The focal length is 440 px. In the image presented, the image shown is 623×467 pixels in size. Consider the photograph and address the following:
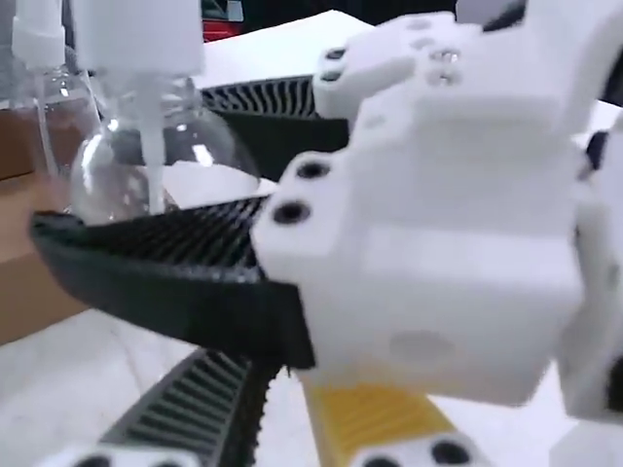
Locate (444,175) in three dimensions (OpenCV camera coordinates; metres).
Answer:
(0.024, -0.011, 0.079)

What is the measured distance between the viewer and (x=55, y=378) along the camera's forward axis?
22.0cm

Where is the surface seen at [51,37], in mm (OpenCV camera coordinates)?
(-129, -97, 216)

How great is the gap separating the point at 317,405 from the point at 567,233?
5.8cm

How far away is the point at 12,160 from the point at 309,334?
1.006 ft

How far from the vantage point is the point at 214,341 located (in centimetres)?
9.4

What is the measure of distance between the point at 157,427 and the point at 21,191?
302 millimetres

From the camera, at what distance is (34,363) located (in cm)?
22.5

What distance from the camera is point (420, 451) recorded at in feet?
0.247

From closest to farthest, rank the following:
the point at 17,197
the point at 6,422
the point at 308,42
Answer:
the point at 6,422
the point at 17,197
the point at 308,42

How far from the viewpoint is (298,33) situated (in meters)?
0.682

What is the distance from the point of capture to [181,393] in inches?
3.63

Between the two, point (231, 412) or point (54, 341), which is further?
point (54, 341)

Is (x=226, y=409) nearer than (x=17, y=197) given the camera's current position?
Yes

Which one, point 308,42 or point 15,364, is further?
point 308,42

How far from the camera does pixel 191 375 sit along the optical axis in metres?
0.098

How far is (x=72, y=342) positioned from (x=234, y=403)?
0.185 metres

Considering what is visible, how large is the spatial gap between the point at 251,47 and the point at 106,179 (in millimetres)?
570

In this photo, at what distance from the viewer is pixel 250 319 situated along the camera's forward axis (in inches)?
3.45

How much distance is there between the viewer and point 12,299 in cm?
22.2

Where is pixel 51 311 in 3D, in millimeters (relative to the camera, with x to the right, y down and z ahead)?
(-141, 41, 238)

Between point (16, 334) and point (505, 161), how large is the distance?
25.0cm

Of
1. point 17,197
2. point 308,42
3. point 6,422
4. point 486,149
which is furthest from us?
point 308,42
